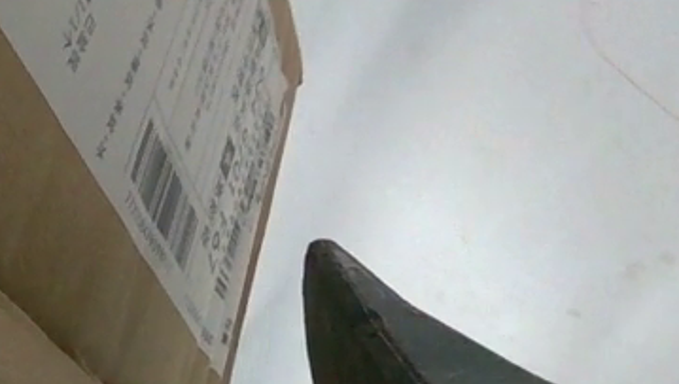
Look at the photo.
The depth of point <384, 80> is 0.412 metres.
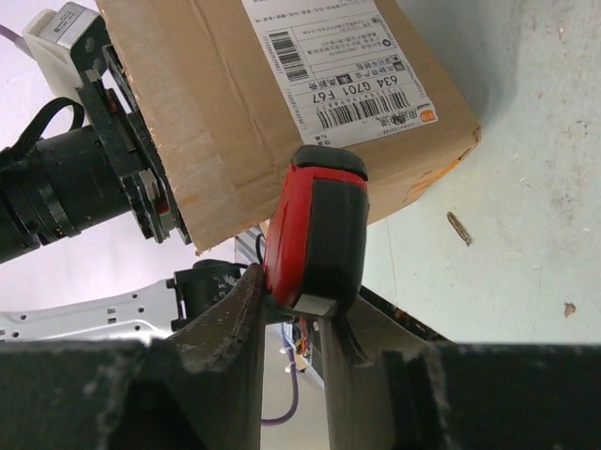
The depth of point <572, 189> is 0.195 metres.
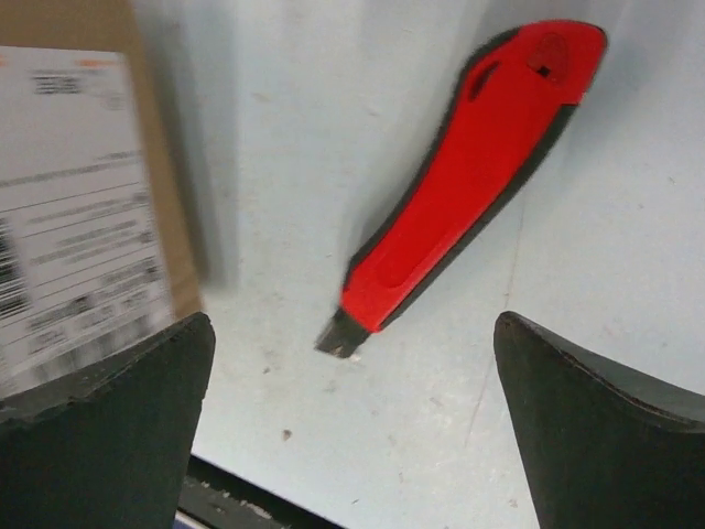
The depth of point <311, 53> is 0.199 metres.
